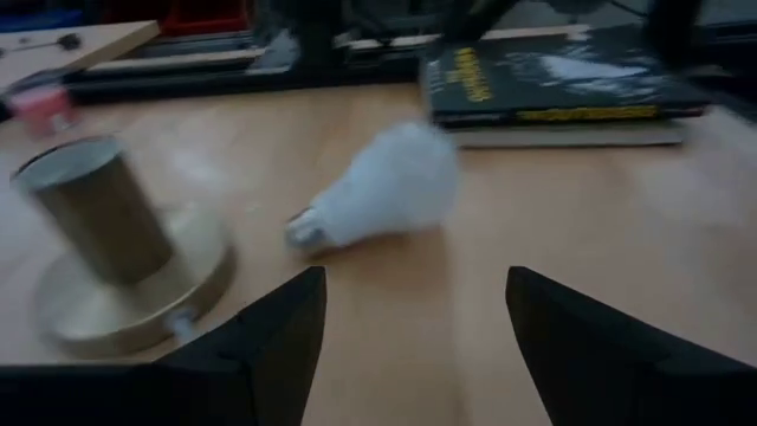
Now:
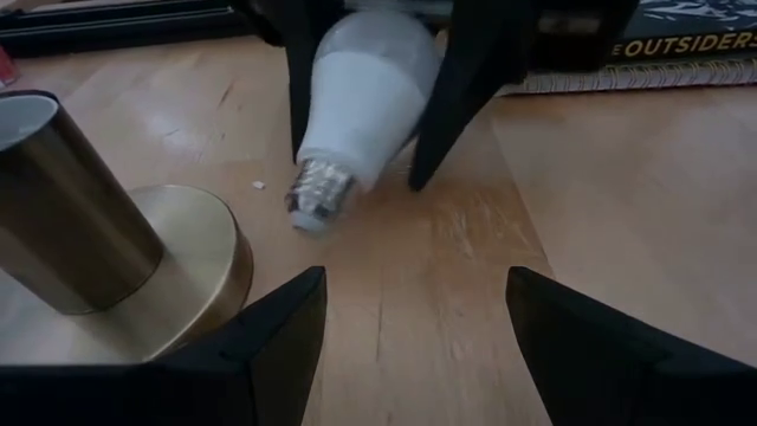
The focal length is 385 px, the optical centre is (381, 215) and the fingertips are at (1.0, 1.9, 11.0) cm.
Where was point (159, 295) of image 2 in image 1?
[167, 278]
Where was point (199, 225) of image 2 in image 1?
[201, 235]
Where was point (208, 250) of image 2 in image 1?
[203, 251]
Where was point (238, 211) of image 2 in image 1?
[231, 228]
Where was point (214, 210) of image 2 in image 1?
[213, 225]
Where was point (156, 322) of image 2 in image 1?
[163, 294]
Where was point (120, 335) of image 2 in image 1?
[138, 300]
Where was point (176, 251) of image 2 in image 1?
[182, 251]
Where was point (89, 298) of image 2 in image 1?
[123, 275]
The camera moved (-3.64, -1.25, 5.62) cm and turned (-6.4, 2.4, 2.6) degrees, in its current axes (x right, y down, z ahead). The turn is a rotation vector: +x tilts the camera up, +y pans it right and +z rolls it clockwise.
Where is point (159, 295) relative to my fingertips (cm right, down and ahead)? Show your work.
Same point in image 1: (167, 278)
Lens distortion: small
Corrected for the turn = (167, 278) rotated by (6.4, -2.4, -2.6) degrees = (151, 246)
Disparity in y = 246 − 295 = -49 px
Pixels from centre = 246 − 215 = 31 px
Depth = (focal length × move down − pixels from centre × move ahead) ÷ disparity = (385 × (-1.25) − 31 × 5.62) ÷ (-49) = (-481.25 − 174.22) ÷ (-49) = -655.47 ÷ (-49) = 13.4 cm
Right of the camera = (x − centre x) × depth ÷ focal length = (159 − 381) × 13.4 ÷ 385 = -7.7 cm
Down from the camera = (y − centre y) × depth ÷ focal length = (295 − 215) × 13.4 ÷ 385 = 2.8 cm
Offset = (right, down, depth) − fingertips = (-7.7, 2.8, 13.4) − (1.0, 1.9, 11.0) = (-8.7, 0.9, 2.4) cm
Is that point where the fingertips would close? no
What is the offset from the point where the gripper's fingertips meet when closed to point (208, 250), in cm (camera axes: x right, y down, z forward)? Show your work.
Same point in image 1: (203, 251)
Lens distortion: small
Corrected for the turn = (203, 251) rotated by (6.4, -2.4, -2.6) degrees = (185, 217)
Disparity in y = 217 − 250 = -33 px
Pixels from centre = 217 − 215 = 2 px
Depth = (focal length × move down − pixels from centre × move ahead) ÷ disparity = (385 × (-1.25) − 2 × 5.62) ÷ (-33) = (-481.25 − 11.24) ÷ (-33) = -492.49 ÷ (-33) = 14.9 cm
Right of the camera = (x − centre x) × depth ÷ focal length = (208 − 381) × 14.9 ÷ 385 = -6.7 cm
Down from the camera = (y − centre y) × depth ÷ focal length = (250 − 215) × 14.9 ÷ 385 = 1.4 cm
Offset = (right, down, depth) − fingertips = (-6.7, 1.4, 14.9) − (1.0, 1.9, 11.0) = (-7.7, -0.5, 3.9) cm
Is that point where the fingertips would close? no
